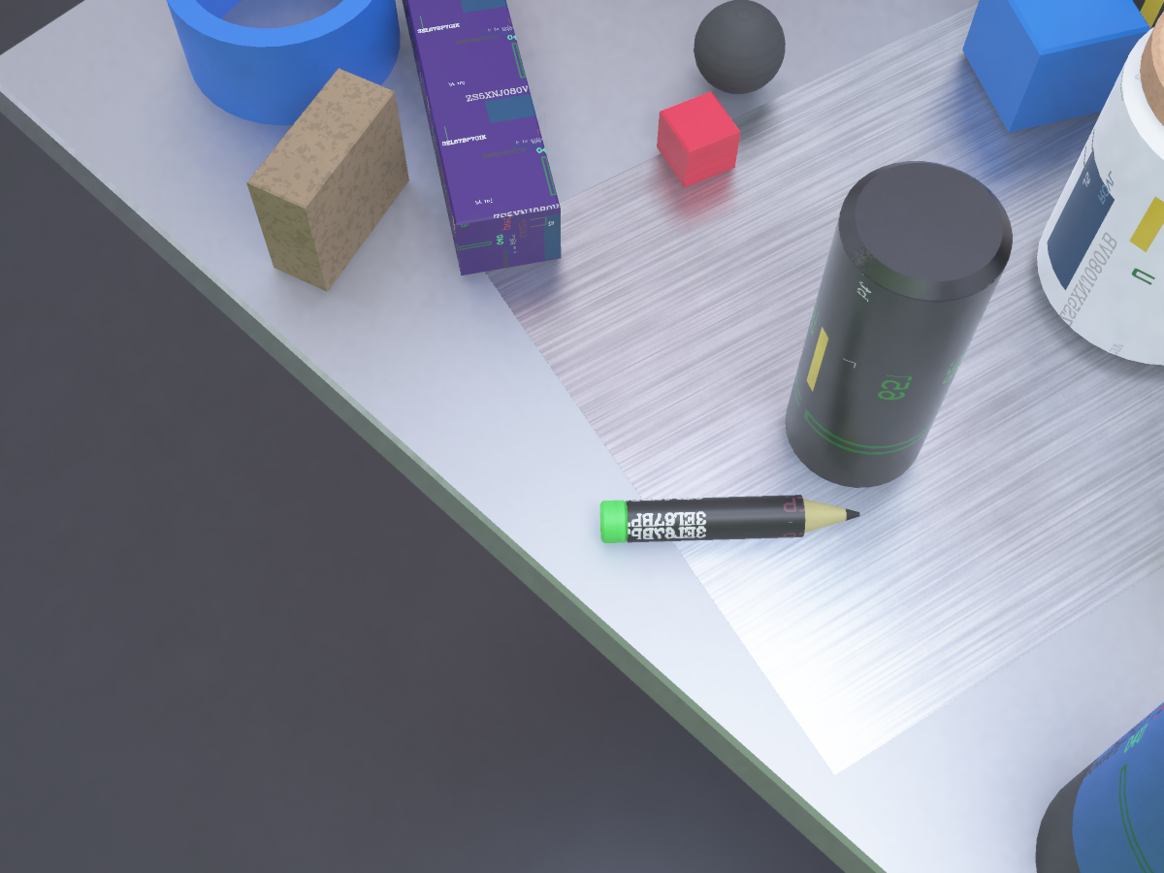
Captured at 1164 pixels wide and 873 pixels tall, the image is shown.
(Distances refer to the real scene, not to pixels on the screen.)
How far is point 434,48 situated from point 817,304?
22.0 cm

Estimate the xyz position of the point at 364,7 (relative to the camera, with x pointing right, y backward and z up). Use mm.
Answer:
(-91, -588, 179)

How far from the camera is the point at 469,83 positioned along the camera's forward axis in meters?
0.584

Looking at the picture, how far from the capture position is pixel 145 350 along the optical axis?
161.3cm

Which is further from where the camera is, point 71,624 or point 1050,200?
point 71,624

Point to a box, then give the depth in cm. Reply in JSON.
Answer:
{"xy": [331, 178], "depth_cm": 53.7}

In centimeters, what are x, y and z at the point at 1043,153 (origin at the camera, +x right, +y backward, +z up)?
(20.1, -61.4, 12.3)

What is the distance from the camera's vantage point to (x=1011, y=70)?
602 mm

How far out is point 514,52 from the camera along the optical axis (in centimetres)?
59.2

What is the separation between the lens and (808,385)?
1.639ft

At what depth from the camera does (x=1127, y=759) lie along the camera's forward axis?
1.310 ft

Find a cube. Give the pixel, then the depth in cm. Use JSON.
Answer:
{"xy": [1050, 55], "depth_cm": 57.8}

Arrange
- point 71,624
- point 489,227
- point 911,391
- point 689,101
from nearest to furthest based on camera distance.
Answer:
point 911,391 → point 489,227 → point 689,101 → point 71,624

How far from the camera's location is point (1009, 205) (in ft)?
1.970

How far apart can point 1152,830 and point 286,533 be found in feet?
4.007

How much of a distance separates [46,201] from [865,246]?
1502mm

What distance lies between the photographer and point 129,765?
1.385m

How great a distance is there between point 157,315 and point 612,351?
1189 mm

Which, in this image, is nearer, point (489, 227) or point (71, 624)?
point (489, 227)
